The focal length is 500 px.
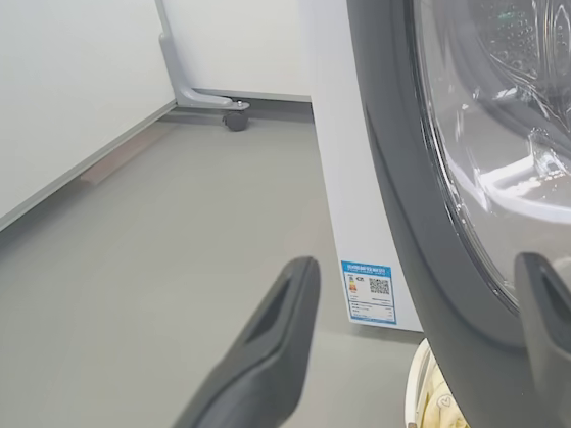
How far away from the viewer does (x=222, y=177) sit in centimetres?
119.1

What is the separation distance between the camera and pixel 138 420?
671 millimetres

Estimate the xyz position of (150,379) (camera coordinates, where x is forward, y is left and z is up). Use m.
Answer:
(0.725, 0.176, -0.224)

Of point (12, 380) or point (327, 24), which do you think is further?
point (12, 380)

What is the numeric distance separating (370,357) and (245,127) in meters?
0.89

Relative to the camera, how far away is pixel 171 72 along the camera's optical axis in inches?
54.83

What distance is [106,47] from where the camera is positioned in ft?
3.93

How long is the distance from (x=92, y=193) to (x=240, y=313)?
22.79 inches

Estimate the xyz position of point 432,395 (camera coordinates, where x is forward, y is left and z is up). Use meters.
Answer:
(0.436, -0.132, -0.168)

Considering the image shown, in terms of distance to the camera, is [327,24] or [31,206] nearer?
[327,24]

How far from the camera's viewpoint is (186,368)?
72.5 cm

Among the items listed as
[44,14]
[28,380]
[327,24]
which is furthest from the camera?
[44,14]

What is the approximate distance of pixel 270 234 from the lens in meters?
0.96

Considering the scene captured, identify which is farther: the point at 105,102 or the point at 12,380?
the point at 105,102

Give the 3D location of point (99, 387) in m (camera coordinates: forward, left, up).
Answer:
(0.733, 0.241, -0.233)

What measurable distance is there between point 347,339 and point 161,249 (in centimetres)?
42.3

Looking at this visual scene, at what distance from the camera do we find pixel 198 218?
1.05 meters

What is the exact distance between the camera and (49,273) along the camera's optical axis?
38.63 inches

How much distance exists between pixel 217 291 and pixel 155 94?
692 mm

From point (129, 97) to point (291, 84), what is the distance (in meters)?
0.38

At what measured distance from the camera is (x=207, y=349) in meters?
0.75

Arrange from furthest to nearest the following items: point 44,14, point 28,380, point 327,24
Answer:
1. point 44,14
2. point 28,380
3. point 327,24

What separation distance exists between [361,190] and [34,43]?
2.570 feet
